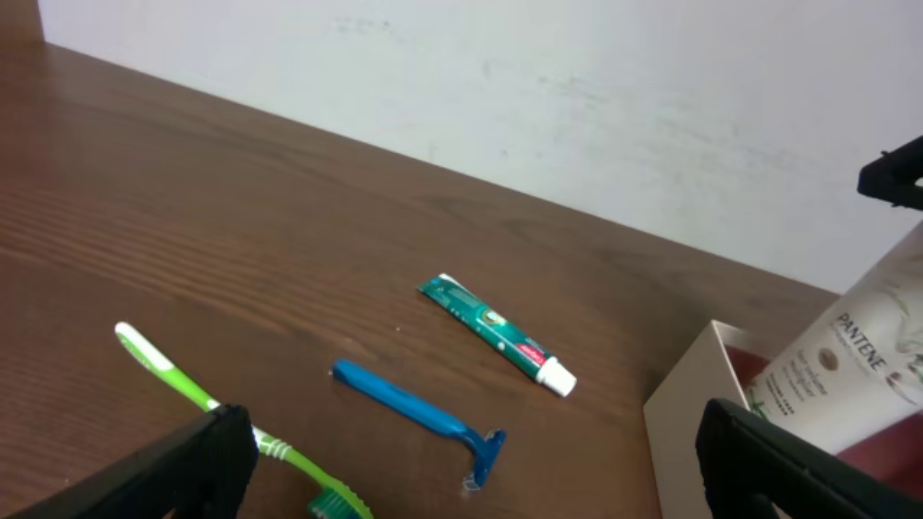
forward reach from fingertips to the Pantene bottle located at <845, 366> ... 4.5 inches.
the Pantene bottle located at <845, 366> side relative to gripper (left/right) ... Right.
